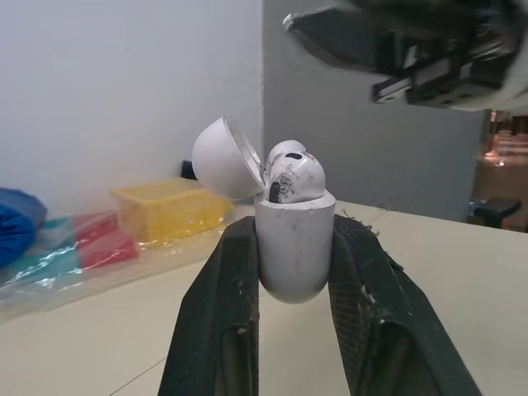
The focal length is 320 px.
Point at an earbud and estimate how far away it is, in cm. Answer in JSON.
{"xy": [298, 181], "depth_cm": 7.8}
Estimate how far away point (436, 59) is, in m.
0.16
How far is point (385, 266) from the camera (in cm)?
6.8
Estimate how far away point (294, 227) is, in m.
0.08
